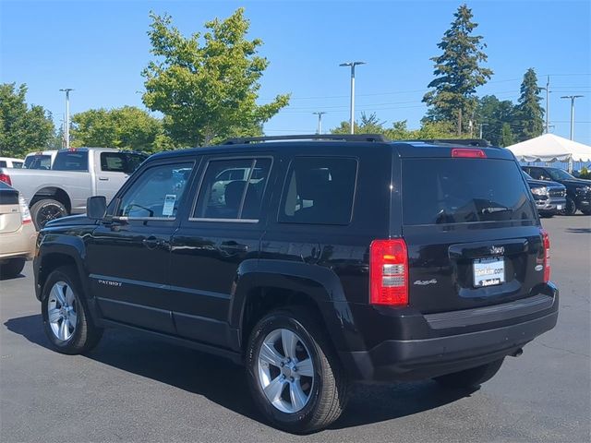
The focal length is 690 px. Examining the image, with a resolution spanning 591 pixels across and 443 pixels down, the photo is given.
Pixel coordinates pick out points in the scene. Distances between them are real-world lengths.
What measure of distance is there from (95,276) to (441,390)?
3.17 metres

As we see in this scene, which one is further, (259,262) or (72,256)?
(72,256)

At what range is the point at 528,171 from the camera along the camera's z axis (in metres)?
26.8

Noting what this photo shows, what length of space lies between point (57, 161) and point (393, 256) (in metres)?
14.8

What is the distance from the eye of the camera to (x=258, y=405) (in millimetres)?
4910

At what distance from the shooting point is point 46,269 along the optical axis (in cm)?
699

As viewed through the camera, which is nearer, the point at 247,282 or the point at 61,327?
the point at 247,282

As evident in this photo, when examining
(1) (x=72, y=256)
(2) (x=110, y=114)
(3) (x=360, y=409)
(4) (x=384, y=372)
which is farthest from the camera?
(2) (x=110, y=114)

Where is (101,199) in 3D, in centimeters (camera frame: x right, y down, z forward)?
(-178, -20, 635)

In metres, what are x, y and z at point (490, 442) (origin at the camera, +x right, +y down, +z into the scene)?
(1.27, 1.44, 4.52)

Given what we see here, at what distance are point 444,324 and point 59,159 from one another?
14901mm

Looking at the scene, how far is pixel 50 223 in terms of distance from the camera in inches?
275

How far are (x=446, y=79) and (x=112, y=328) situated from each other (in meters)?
58.3

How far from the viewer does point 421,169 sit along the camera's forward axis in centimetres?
455

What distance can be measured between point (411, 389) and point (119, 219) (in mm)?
2885

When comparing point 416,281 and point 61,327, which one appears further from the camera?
point 61,327

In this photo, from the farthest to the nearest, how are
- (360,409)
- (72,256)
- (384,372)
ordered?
(72,256) → (360,409) → (384,372)

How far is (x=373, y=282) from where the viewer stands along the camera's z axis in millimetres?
4191

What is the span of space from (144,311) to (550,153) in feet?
92.3

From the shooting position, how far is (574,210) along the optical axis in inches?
1016

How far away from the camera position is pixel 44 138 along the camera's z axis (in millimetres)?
43906

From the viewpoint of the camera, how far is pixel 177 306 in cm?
543

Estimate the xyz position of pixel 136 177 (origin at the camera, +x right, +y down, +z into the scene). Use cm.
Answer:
(-143, -39, 623)
